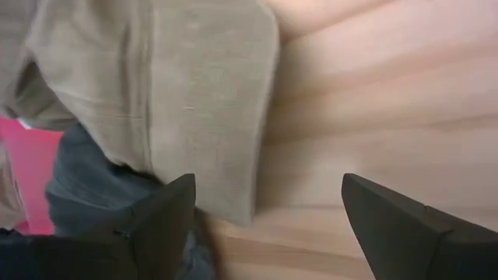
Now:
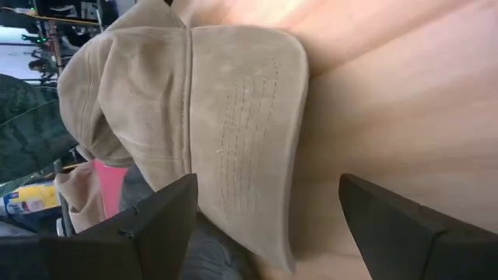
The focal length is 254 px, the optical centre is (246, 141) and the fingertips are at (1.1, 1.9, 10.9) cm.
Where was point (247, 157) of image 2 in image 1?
[218, 114]
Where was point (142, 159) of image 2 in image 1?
[90, 116]
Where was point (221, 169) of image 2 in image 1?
[189, 126]
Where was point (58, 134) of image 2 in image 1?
out of view
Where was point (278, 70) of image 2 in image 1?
[250, 33]
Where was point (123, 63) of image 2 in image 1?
[67, 3]
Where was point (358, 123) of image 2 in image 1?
[318, 88]
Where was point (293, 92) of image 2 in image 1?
[266, 55]
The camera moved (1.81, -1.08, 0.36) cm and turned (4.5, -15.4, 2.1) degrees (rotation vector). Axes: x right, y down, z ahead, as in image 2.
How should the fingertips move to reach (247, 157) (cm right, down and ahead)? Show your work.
Same point in image 1: (218, 114)
Lens distortion: small
Without the rotation = (218, 114) rotated by (-4.5, 15.4, -2.1) degrees = (286, 134)
Disparity in x = 286 − 247 = 39 px
Pixels from centre = 286 − 246 = 40 px
Depth = (focal length × move right − pixels from centre × move ahead) / disparity = (254 × 1.81 − 40 × 0.36) / 39 = (459.74 − 14.4) / 39 = 445.34 / 39 = 11.4 cm
Right of the camera = (x − centre x) × depth / focal length = (247 − 246) × 11.4 / 254 = 0.0 cm
Down from the camera = (y − centre y) × depth / focal length = (157 − 141) × 11.4 / 254 = 0.7 cm
From the fingertips = (right, down, depth) − fingertips = (0.0, 0.7, 11.4) − (1.1, 1.9, 10.9) = (-1.1, -1.2, 0.5) cm
Between the fingers? maybe
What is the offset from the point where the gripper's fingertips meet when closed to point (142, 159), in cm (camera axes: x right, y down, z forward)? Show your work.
Same point in image 1: (90, 116)
Lens distortion: small
Without the rotation = (90, 116) rotated by (-4.5, 15.4, -2.1) degrees = (172, 142)
Disparity in x = 172 − 142 = 30 px
Pixels from centre = 172 − 246 = -74 px
Depth = (focal length × move right − pixels from centre × move ahead) / disparity = (254 × 1.81 − (-74) × 0.36) / 30 = (459.74 − (-26.64)) / 30 = 486.38 / 30 = 16.2 cm
Right of the camera = (x − centre x) × depth / focal length = (142 − 246) × 16.2 / 254 = -6.6 cm
Down from the camera = (y − centre y) × depth / focal length = (159 − 141) × 16.2 / 254 = 1.1 cm
From the fingertips = (right, down, depth) − fingertips = (-6.6, 1.1, 16.2) − (1.1, 1.9, 10.9) = (-7.7, -0.8, 5.3) cm
Between the fingers? no
